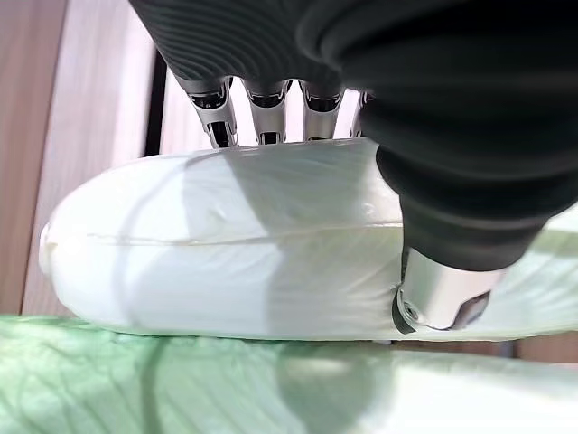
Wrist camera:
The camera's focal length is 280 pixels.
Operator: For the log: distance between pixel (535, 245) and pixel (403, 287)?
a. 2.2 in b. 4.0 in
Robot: a
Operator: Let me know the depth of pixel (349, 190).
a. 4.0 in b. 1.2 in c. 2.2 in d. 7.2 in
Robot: a
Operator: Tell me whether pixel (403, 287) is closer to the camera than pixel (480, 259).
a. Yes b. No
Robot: b
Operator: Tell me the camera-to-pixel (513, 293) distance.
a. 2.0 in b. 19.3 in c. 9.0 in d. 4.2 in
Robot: d
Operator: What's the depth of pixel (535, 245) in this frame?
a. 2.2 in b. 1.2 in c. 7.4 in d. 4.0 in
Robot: d
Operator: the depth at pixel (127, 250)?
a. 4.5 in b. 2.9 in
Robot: a
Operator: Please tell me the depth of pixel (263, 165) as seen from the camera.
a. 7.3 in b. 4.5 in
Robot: b
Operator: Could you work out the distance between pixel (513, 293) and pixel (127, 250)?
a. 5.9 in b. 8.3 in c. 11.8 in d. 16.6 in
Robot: a
